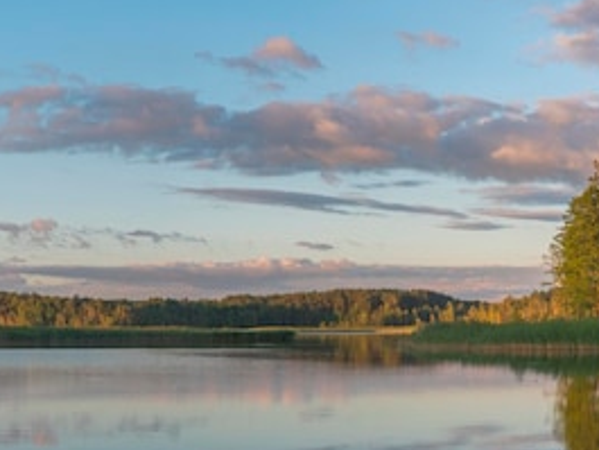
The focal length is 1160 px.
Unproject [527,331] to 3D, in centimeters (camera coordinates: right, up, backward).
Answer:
(1306, -611, -6837)

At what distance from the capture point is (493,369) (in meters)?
48.8

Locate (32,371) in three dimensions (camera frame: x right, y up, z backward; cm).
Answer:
(-1044, -576, -4485)

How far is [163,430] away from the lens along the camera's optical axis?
22.5m

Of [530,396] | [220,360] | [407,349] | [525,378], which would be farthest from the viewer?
[407,349]

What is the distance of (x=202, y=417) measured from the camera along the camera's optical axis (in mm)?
25508

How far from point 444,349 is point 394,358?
39.4 ft

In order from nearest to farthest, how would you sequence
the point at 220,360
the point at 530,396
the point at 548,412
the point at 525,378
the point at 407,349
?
the point at 548,412, the point at 530,396, the point at 525,378, the point at 220,360, the point at 407,349

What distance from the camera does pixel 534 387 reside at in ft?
121

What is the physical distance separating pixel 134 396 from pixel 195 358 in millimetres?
31021

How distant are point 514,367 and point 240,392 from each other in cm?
2017

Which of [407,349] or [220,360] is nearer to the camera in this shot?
[220,360]

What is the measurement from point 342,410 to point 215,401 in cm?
396

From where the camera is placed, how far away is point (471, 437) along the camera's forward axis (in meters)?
22.2

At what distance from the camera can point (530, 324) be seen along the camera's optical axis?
229 feet

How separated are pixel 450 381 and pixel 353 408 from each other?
490 inches

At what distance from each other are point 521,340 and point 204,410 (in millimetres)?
43987

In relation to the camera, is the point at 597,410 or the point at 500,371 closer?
the point at 597,410

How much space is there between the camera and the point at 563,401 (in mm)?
31014

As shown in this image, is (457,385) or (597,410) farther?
(457,385)

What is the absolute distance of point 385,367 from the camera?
51.0 metres

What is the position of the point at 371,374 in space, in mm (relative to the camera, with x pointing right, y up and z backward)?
(2735, -5704, -44893)

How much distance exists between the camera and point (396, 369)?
49.0 meters
